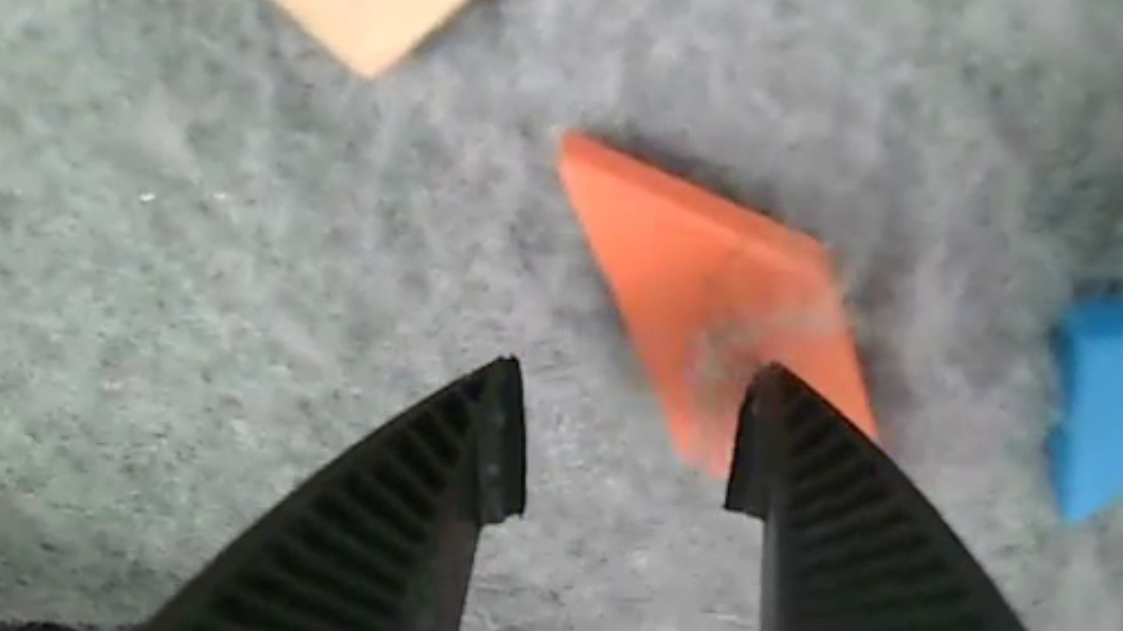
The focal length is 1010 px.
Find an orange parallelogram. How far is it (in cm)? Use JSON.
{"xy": [724, 293], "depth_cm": 12.0}
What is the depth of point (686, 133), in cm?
11.9
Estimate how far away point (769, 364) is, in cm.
12.5
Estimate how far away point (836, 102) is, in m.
0.12
